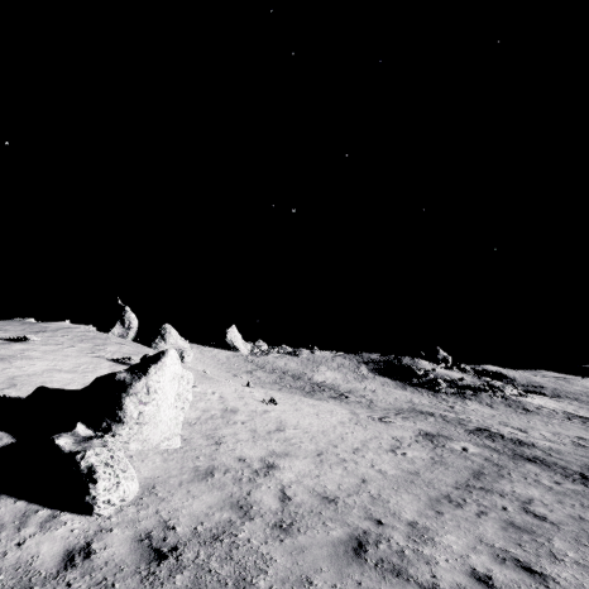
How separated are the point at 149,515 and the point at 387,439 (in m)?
11.2

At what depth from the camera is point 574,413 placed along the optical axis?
37709 millimetres

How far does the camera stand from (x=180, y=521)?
713 centimetres

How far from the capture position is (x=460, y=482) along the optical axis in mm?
11423

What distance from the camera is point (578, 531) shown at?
8.16 m

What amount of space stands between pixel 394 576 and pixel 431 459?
9064mm

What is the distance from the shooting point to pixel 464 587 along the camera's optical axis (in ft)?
18.5

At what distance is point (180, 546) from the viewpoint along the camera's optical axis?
630 cm

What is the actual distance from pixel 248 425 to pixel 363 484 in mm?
5319

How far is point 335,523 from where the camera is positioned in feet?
24.9

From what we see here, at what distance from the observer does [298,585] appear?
5.35 metres

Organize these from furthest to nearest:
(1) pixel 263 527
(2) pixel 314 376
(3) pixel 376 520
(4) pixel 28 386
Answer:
(2) pixel 314 376, (4) pixel 28 386, (3) pixel 376 520, (1) pixel 263 527

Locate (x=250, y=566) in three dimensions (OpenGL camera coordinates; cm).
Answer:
(-59, -388, -579)

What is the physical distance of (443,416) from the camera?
27289mm

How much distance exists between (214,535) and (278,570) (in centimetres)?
152

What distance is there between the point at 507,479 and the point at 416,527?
6.16 m

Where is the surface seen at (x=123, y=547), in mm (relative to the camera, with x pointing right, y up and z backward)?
(-2488, -3755, -6120)

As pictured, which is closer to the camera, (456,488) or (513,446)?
(456,488)

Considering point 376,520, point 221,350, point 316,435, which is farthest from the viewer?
point 221,350

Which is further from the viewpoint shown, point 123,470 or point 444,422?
point 444,422

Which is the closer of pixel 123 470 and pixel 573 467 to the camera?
pixel 123 470

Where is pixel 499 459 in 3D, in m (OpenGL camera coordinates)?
(7.84, -6.32, -14.92)

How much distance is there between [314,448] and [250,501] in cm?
490
